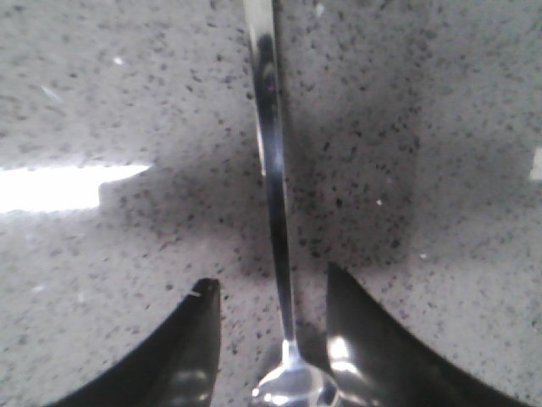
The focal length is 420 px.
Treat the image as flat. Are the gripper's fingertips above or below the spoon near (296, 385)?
above
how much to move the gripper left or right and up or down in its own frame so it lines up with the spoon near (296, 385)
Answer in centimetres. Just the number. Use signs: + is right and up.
(0.8, -5.9)
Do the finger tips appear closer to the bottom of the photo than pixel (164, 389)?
no
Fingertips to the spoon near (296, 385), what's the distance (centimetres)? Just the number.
6.7
